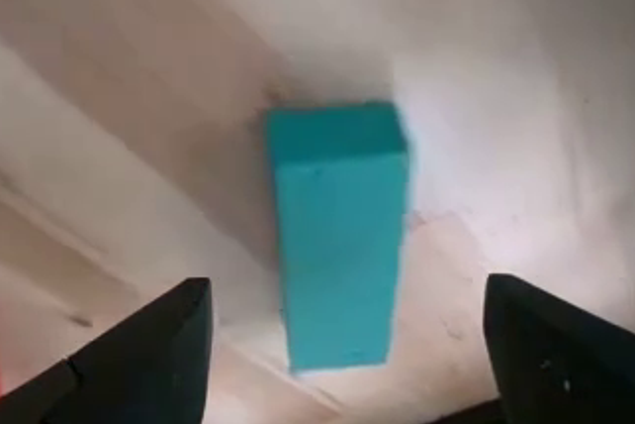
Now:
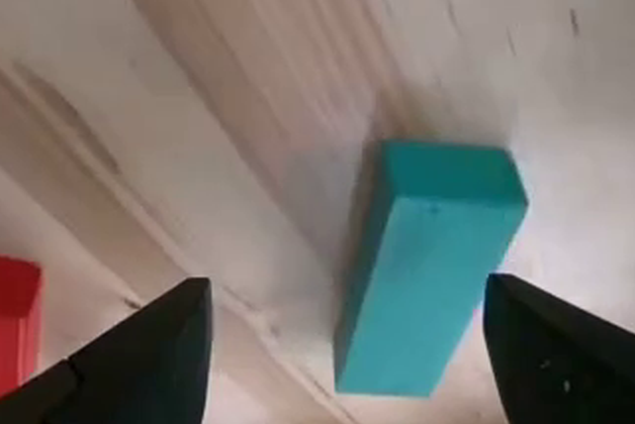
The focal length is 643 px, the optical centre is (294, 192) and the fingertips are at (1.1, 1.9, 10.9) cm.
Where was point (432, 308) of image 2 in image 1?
[357, 268]
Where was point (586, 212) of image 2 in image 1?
[493, 148]
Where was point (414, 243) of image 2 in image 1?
[313, 209]
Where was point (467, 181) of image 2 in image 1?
[353, 138]
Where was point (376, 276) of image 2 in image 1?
[289, 248]
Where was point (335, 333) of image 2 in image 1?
[282, 314]
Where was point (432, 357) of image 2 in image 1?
[375, 316]
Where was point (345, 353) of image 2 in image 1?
[289, 330]
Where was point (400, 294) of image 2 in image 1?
[319, 261]
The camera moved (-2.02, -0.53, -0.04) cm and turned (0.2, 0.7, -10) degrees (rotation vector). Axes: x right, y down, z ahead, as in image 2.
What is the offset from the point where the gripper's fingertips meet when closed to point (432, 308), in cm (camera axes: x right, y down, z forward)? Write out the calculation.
Match in image 1: (357, 268)
Lens distortion: small
With the camera's turn undone = (357, 268) rotated by (-0.2, -0.7, 10) degrees = (335, 279)
Shift in x = 335 − 432 = -97 px
Pixels from centre = 335 − 294 = 41 px
Depth = (focal length × move right − pixels from centre × move ahead) ÷ shift = (643 × (-2.02) − 41 × (-0.04)) ÷ (-97) = (-1298.86 − (-1.64)) ÷ (-97) = -1297.22 ÷ (-97) = 13.4 cm
Right of the camera = (x − centre x) × depth ÷ focal length = (432 − 294) × 13.4 ÷ 643 = 2.9 cm
Down from the camera = (y − centre y) × depth ÷ focal length = (308 − 192) × 13.4 ÷ 643 = 2.4 cm
Offset = (right, down, depth) − fingertips = (2.9, 2.4, 13.4) − (1.1, 1.9, 10.9) = (1.8, 0.5, 2.5) cm
If I closed now, would that point be between the fingertips? no
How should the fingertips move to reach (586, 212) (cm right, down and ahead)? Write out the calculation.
Match in image 1: (493, 148)
Lens distortion: small
With the camera's turn undone = (493, 148) rotated by (-0.2, -0.7, 10) degrees = (489, 185)
Shift in x = 489 − 586 = -97 px
Pixels from centre = 489 − 294 = 195 px
Depth = (focal length × move right − pixels from centre × move ahead) ÷ shift = (643 × (-2.02) − 195 × (-0.04)) ÷ (-97) = (-1298.86 − (-7.8)) ÷ (-97) = -1291.06 ÷ (-97) = 13.3 cm
Right of the camera = (x − centre x) × depth ÷ focal length = (586 − 294) × 13.3 ÷ 643 = 6.0 cm
Down from the camera = (y − centre y) × depth ÷ focal length = (212 − 192) × 13.3 ÷ 643 = 0.4 cm
Offset = (right, down, depth) − fingertips = (6.0, 0.4, 13.3) − (1.1, 1.9, 10.9) = (4.9, -1.5, 2.4) cm
If I closed now, would that point be between the fingertips? no
